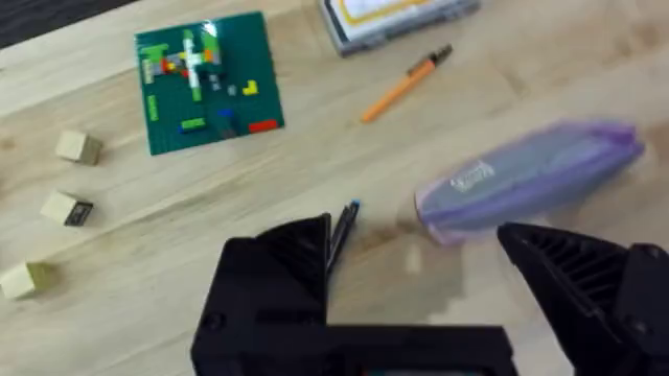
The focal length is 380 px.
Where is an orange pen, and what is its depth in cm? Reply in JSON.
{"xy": [419, 72], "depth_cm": 45.1}
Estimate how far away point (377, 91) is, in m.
0.452
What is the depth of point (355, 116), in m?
0.449
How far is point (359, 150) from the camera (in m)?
0.443
